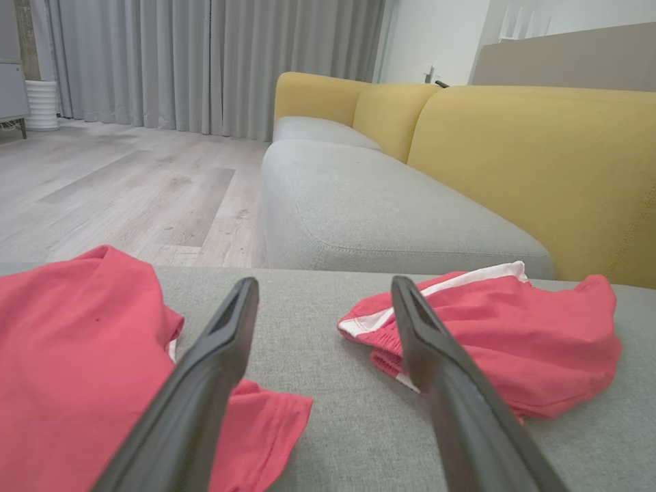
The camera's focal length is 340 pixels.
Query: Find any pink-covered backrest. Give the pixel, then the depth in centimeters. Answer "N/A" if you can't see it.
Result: N/A
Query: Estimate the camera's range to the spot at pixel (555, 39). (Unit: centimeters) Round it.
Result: 121
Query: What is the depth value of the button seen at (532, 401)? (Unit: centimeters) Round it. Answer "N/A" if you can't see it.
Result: N/A
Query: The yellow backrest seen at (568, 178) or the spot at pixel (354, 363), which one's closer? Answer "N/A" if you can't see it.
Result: spot at pixel (354, 363)
